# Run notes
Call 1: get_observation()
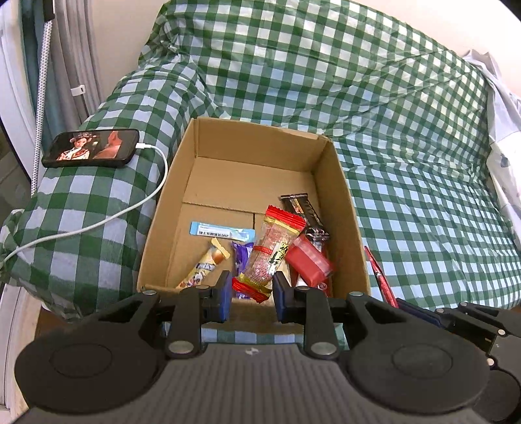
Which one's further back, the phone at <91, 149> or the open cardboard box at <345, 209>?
the open cardboard box

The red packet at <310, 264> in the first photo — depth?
36.0 centimetres

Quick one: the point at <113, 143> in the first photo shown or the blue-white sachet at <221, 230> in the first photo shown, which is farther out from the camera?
the blue-white sachet at <221, 230> in the first photo shown

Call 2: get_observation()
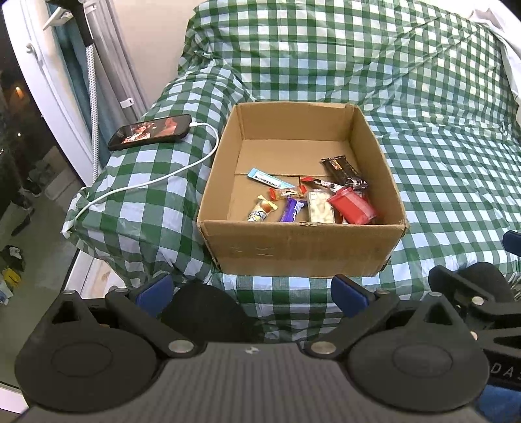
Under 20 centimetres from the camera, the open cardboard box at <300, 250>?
no

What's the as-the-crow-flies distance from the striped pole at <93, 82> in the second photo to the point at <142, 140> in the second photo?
45.9 centimetres

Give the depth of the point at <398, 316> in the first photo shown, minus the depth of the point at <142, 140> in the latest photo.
-31.4 centimetres

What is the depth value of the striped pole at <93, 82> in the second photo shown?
55.3 centimetres

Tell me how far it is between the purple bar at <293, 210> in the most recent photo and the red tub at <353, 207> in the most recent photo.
10.3 centimetres

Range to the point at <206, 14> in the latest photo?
57.2 centimetres

